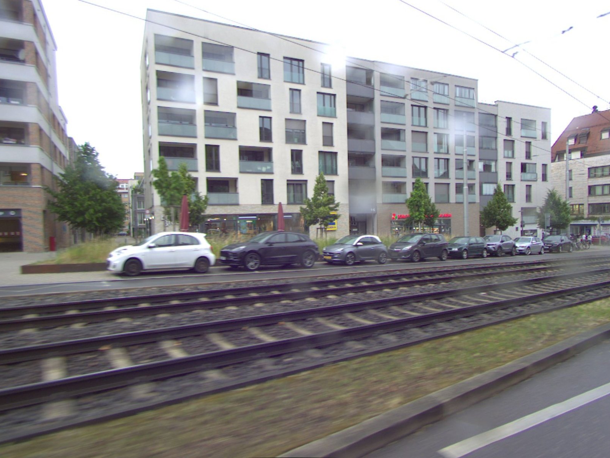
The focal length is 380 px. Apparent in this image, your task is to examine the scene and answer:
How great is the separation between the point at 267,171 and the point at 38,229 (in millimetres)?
19086

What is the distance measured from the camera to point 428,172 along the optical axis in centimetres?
4507

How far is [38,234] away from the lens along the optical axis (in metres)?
27.7

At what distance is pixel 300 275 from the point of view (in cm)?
1192

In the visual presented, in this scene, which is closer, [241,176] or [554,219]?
[241,176]

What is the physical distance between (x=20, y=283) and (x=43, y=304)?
15.4 ft

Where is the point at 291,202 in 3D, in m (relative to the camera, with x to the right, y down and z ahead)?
(-1.32, -2.46, 37.08)

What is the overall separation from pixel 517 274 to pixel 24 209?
3165 cm

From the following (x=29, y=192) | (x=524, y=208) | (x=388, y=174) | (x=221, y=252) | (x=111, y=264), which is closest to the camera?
(x=111, y=264)

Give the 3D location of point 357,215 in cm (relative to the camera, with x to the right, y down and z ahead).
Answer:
(626, -157, 4517)

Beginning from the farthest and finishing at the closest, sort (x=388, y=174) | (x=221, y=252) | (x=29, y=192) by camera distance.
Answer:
1. (x=388, y=174)
2. (x=29, y=192)
3. (x=221, y=252)

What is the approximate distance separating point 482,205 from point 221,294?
37461mm

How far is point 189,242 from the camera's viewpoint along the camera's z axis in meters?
14.9

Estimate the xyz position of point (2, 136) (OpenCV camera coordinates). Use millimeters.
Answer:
(-22046, -6449, 26738)

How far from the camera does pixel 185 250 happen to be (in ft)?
45.5

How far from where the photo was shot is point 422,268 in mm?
15108

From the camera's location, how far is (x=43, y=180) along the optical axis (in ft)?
97.4

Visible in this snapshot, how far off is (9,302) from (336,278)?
796 cm

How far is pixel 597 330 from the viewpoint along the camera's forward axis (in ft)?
18.8

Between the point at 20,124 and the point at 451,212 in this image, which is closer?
the point at 20,124

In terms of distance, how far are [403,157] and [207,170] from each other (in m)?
22.7

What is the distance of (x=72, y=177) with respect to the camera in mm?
30019

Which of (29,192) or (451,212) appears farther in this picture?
(451,212)
